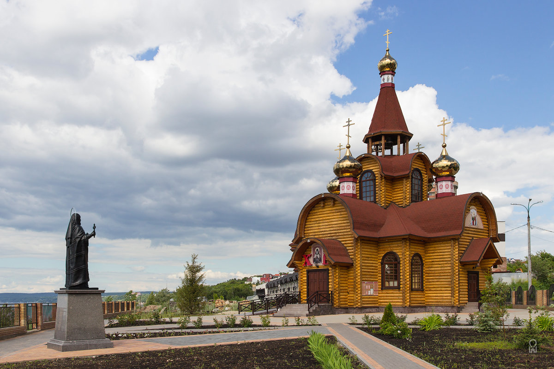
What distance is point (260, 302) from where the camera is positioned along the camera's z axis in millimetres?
24562

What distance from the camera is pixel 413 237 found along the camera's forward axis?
22.3 metres

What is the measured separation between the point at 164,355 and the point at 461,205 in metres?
17.6

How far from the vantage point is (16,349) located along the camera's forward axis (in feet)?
34.6

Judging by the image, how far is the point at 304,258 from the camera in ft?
77.4

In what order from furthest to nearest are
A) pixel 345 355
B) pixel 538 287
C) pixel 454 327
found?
pixel 538 287
pixel 454 327
pixel 345 355

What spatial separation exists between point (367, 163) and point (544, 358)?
62.1ft

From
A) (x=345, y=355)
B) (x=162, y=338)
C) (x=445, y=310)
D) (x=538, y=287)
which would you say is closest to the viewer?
(x=345, y=355)

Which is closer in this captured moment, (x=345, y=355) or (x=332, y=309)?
(x=345, y=355)

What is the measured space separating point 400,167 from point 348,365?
70.5 feet

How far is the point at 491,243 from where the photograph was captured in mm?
22922

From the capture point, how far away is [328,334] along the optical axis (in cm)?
1185

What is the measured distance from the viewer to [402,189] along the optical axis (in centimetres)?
2603

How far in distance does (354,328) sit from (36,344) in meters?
8.11

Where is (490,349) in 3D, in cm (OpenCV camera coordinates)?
(418, 324, 963)

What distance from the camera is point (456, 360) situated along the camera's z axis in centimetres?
840

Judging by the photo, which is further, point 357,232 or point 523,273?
point 523,273

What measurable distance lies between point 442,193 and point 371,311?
831cm

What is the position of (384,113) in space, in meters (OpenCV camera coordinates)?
(6.32, -4.15, 28.75)

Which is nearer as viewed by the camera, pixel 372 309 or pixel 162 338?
pixel 162 338

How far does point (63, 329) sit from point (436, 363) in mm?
7234

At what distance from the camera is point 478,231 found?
24141 millimetres

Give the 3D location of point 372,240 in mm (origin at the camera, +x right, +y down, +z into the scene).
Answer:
(4486, 2605, 22969)
